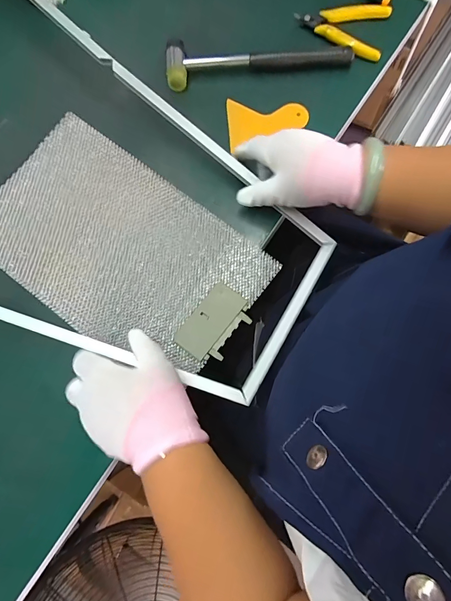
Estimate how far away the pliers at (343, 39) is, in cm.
45.0
